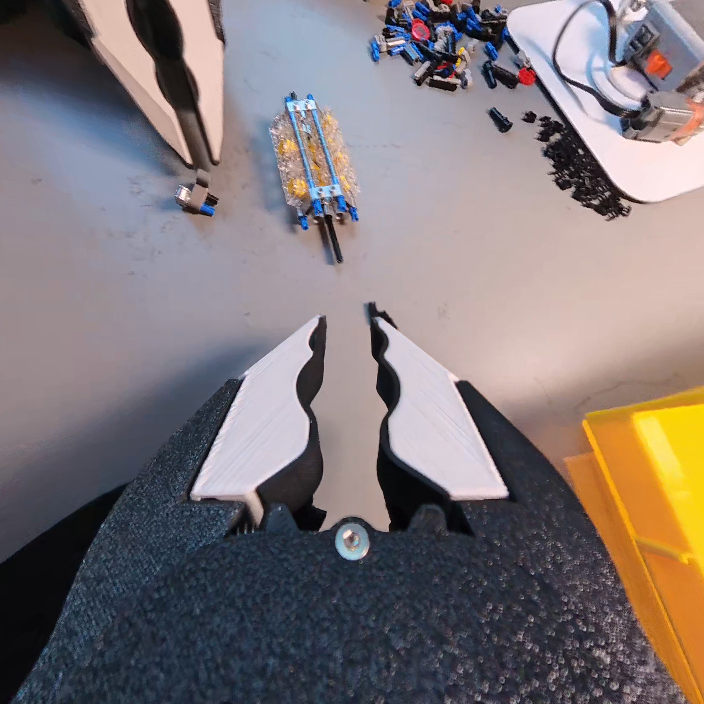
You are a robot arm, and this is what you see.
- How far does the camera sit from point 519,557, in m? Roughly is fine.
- roughly 0.05 m
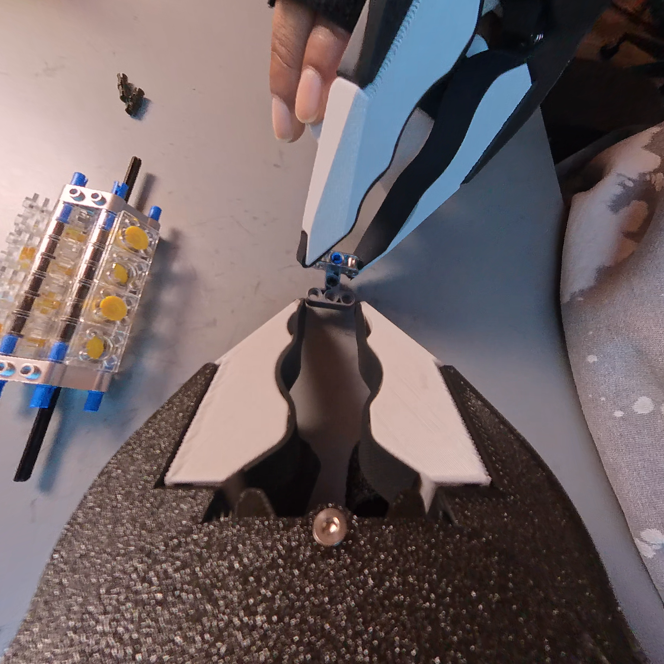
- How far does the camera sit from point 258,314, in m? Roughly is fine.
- roughly 0.15 m
